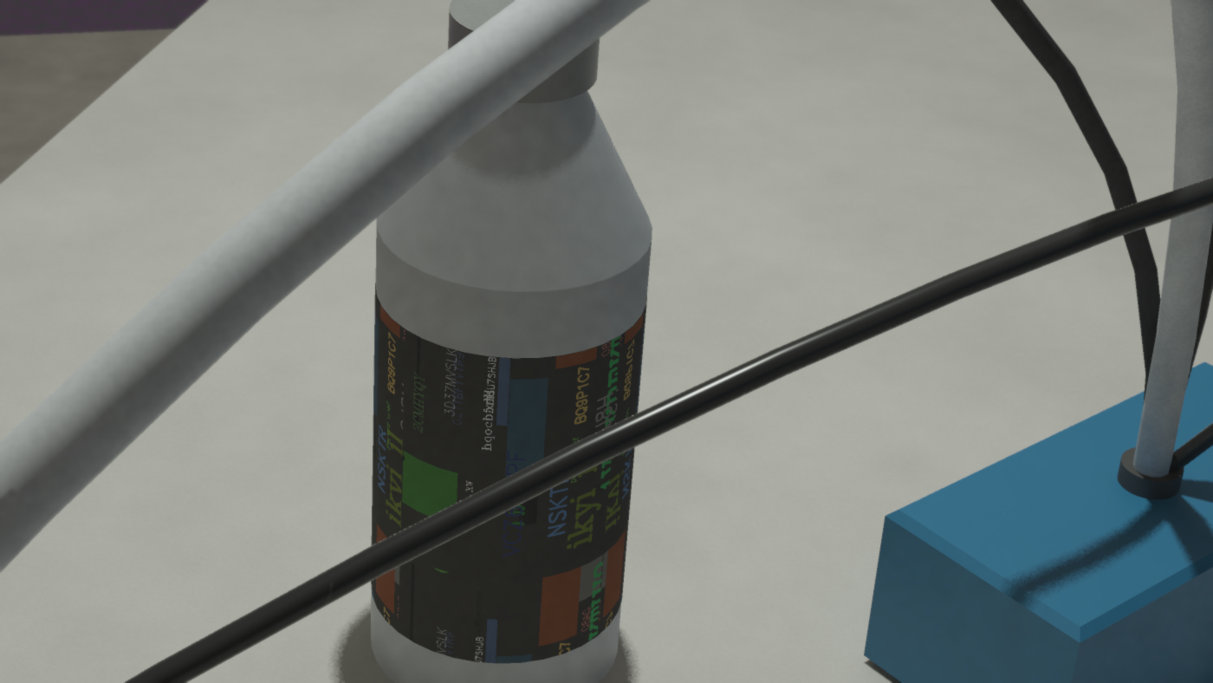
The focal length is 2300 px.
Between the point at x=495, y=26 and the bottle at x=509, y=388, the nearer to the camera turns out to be the point at x=495, y=26.
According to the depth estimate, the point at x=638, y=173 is 74 centimeters from the camera.
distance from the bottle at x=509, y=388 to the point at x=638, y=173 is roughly 29 centimeters
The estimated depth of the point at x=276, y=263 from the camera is 21 centimeters.
